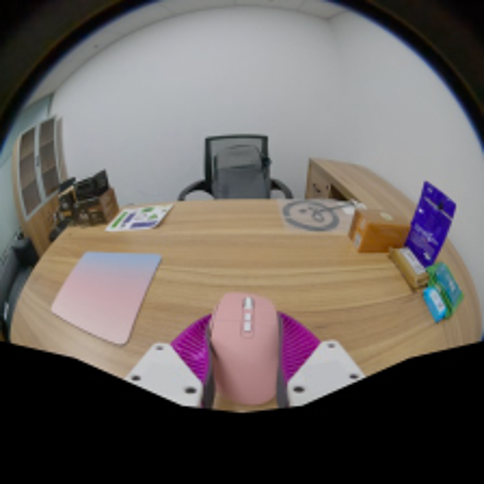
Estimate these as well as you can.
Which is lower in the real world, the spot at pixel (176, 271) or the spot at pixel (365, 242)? It's the spot at pixel (176, 271).
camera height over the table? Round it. It's 24 cm up.
